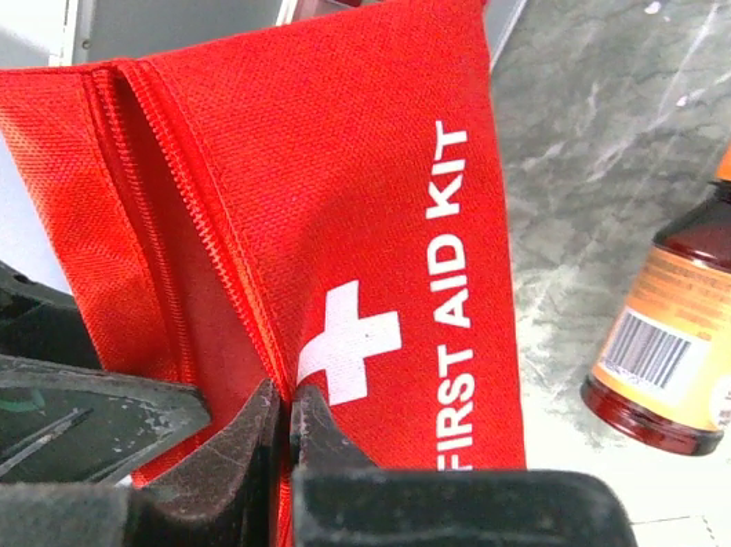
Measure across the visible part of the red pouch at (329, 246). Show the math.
Actual size ≈ 12.5 cm
Endpoints: (68, 275), (505, 228)
Apparent size = √((505 - 68)² + (275 - 228)²) = 440 px
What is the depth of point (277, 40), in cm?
13.1
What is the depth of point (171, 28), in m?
0.29
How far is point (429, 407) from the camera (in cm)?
16.3
